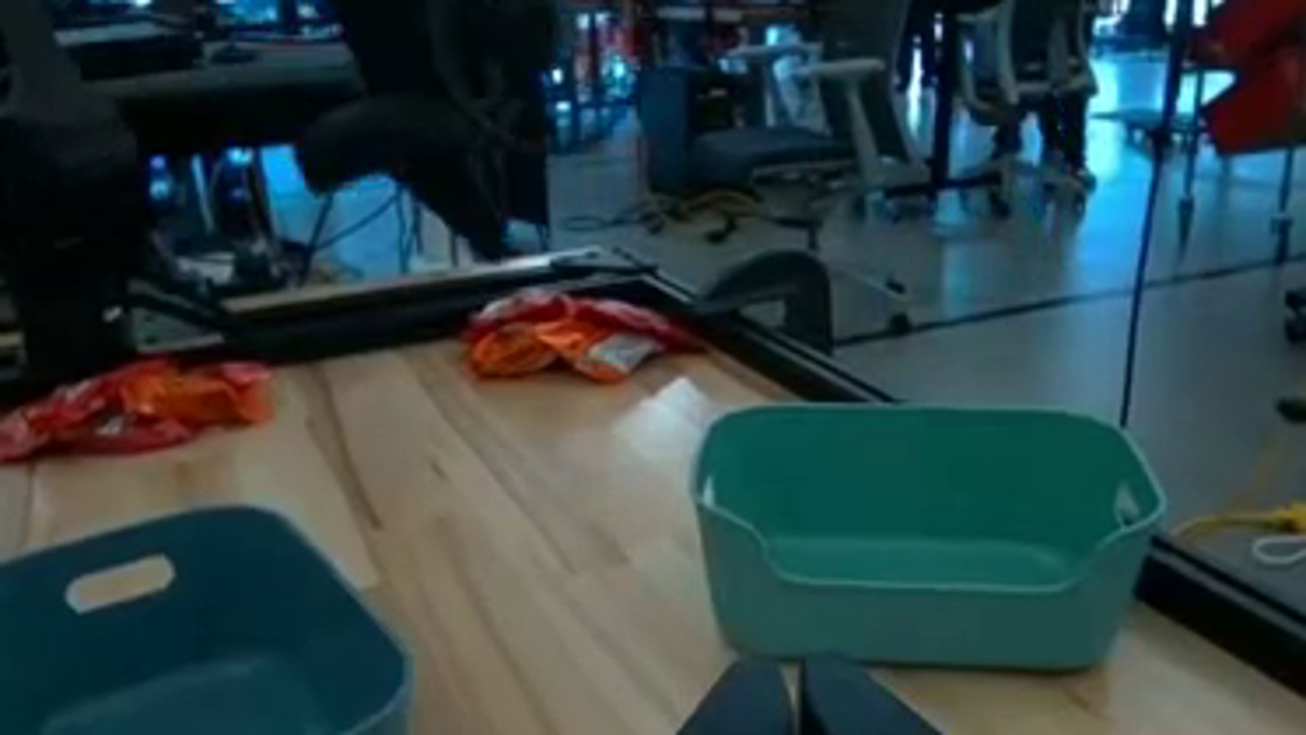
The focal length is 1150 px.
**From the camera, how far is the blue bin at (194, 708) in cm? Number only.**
38.0

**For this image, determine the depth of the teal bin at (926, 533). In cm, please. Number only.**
45.8

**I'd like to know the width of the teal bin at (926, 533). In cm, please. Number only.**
13.8

